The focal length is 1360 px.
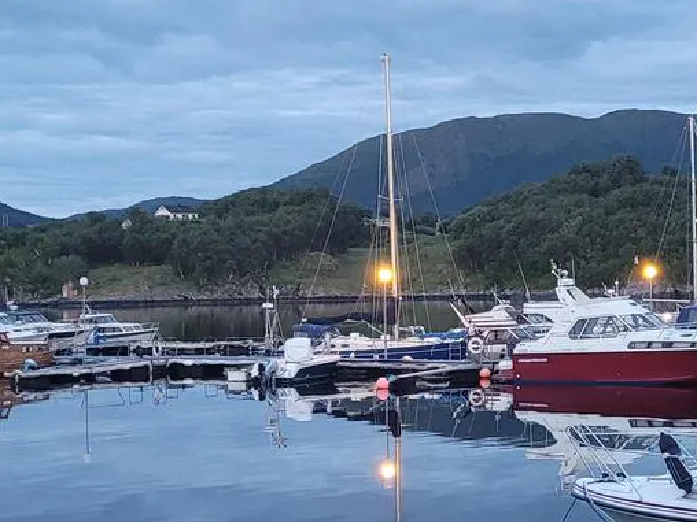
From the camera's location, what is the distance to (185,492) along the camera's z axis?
27.4 m

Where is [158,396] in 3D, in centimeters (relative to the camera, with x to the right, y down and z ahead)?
(-665, 476, 4747)

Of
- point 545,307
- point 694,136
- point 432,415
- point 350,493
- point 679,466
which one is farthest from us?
point 694,136

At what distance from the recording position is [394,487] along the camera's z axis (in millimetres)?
27484

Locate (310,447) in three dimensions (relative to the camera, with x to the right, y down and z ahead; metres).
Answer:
(-0.94, 4.66, 33.74)

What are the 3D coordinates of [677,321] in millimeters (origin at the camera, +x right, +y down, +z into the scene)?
(13255, 2448, 54906)

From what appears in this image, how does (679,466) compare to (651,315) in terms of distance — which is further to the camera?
(651,315)

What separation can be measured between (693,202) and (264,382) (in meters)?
17.8

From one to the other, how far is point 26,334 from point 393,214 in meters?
21.2

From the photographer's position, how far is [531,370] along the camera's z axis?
4636cm

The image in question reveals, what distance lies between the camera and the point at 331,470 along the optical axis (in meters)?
29.9

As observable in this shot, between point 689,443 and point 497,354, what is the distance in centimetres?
2467

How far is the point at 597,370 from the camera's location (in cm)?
4506

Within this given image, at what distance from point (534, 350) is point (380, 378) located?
625cm

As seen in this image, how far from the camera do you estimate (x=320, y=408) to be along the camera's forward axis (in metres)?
43.2

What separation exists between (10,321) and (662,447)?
49682mm

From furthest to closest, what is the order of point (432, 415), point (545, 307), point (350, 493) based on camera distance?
point (545, 307), point (432, 415), point (350, 493)

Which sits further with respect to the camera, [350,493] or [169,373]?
[169,373]

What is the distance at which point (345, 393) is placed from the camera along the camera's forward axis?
48.3 meters

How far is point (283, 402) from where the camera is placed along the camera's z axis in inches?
1788

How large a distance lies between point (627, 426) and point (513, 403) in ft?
25.5

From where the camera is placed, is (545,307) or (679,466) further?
(545,307)

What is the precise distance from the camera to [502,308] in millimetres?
59805
